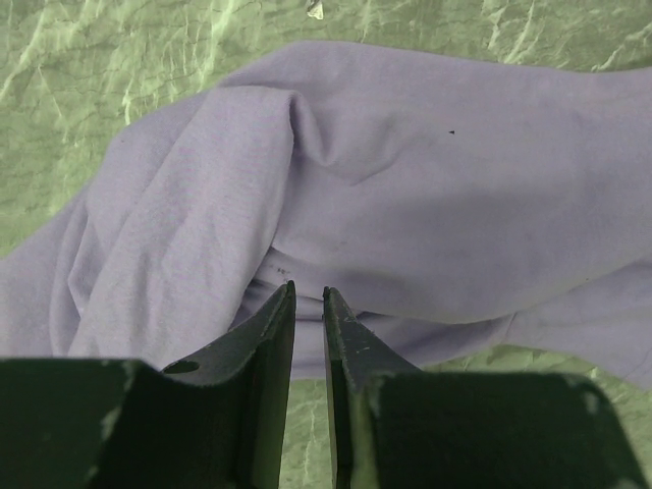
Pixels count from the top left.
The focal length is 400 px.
- how far ahead of the gripper tips is the lavender cloth @ 470,198 along its axis
- Projected onto the approach axis, the distance from the fingertips to the lavender cloth @ 470,198 comes to 6.5 cm.
- what's the side-to-side gap from the fingers to the lavender cloth @ 470,198
- With respect to the gripper tips, the lateral displacement of the lavender cloth @ 470,198 is 7.8 cm to the right.
